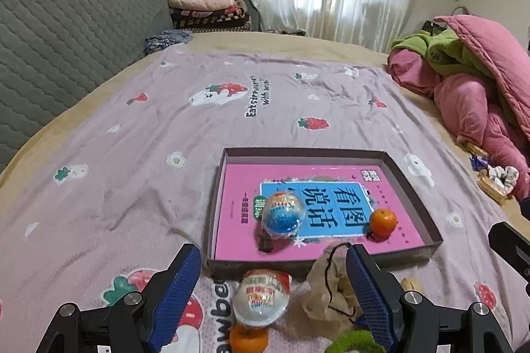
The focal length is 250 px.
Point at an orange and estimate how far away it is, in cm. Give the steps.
Location: (383, 222)
Endpoints: (376, 235), (389, 209)
Apparent span = √((389 − 376)² + (235 − 209)²) = 29 px
Physical span ≈ 3.8 cm
Distance = focal length × physical span / apparent span = 250 × 3.8 / 29 = 32.8 cm
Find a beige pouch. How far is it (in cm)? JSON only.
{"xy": [328, 289], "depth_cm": 20.7}
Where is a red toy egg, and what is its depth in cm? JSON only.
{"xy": [264, 295], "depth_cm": 20.5}
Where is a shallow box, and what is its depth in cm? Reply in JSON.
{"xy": [421, 206], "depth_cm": 33.7}
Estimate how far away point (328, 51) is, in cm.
122.3
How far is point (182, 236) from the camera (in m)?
0.308
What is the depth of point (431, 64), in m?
0.813
